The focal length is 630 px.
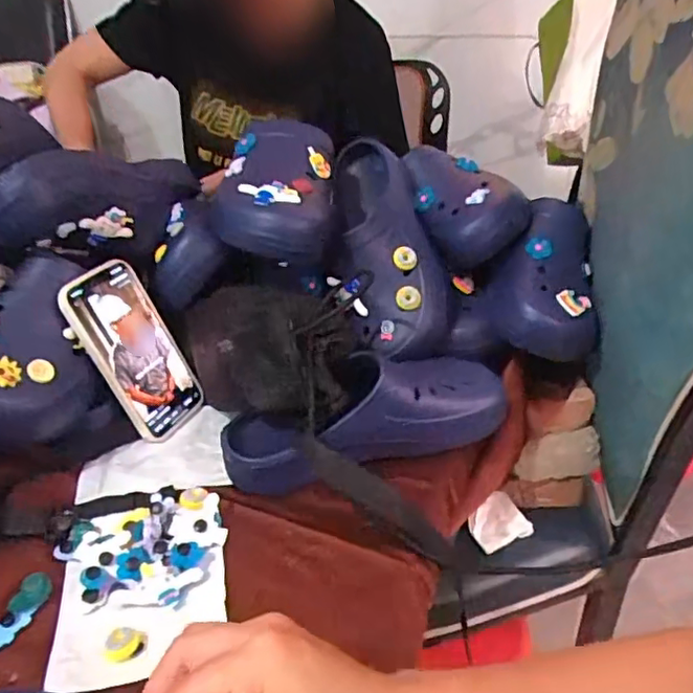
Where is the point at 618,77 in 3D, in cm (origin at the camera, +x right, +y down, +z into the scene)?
(27.9, -27.5, 64.7)

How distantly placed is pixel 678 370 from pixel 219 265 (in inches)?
16.77

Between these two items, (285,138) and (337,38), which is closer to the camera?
(285,138)

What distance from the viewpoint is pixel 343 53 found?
119.1 cm

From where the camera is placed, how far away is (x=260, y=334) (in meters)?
0.562

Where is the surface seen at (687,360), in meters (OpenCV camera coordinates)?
(0.290, 0.012, 0.537)

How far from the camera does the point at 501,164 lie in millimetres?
1726

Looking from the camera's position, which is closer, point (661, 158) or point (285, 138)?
point (661, 158)

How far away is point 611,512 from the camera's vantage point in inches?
27.70

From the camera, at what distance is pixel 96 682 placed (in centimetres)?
40.5

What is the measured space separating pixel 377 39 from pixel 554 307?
0.753 m

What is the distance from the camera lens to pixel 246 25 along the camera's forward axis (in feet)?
3.372

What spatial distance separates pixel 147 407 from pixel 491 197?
41.3cm

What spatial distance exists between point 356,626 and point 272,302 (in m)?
0.273

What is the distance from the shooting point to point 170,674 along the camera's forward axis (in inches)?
12.63

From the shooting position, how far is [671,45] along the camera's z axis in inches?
21.99

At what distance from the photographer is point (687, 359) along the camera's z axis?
537mm

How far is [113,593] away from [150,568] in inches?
1.13

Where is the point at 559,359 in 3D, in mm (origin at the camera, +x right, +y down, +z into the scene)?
(223, 14, 661)

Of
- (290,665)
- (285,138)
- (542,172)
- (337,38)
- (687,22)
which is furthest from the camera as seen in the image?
(542,172)

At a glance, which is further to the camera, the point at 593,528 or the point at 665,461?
the point at 593,528

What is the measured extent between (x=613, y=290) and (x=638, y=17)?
27.0 centimetres

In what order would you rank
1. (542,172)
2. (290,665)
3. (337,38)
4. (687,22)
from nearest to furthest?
1. (290,665)
2. (687,22)
3. (337,38)
4. (542,172)
